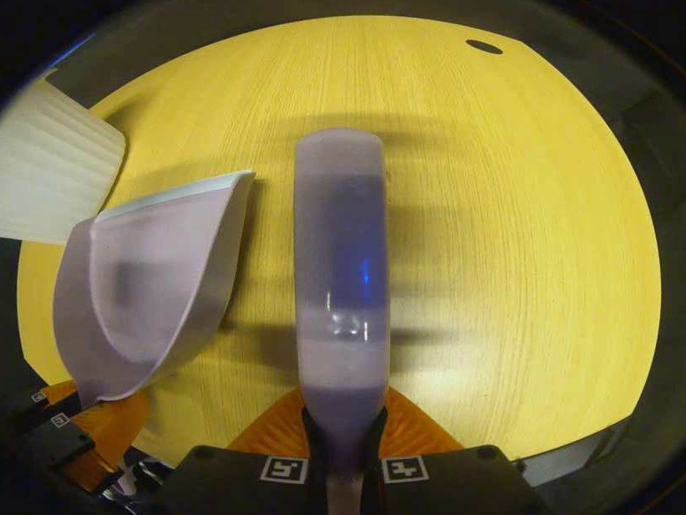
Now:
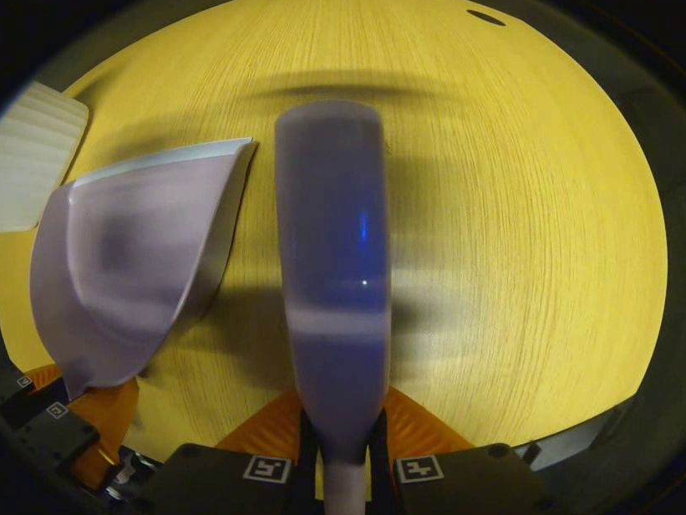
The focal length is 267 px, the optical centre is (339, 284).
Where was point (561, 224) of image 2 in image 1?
[539, 260]
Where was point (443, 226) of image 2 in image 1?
[427, 267]
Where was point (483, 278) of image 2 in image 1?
[461, 310]
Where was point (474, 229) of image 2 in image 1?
[454, 269]
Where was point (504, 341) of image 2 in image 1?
[482, 364]
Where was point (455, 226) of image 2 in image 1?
[438, 267]
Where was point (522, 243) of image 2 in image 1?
[498, 280]
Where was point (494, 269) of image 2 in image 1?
[471, 302]
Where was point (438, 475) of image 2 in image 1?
on the gripper
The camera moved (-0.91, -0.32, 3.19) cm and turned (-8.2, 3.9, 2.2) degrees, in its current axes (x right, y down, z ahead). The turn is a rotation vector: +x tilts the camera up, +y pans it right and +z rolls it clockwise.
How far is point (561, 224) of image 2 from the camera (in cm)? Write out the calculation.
Same point in image 1: (539, 260)
Lens distortion: too large to triangulate
Estimated depth: about 11.2 cm
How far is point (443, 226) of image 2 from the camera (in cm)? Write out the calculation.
Same point in image 1: (427, 267)
Lens distortion: too large to triangulate
Estimated depth: about 11.9 cm
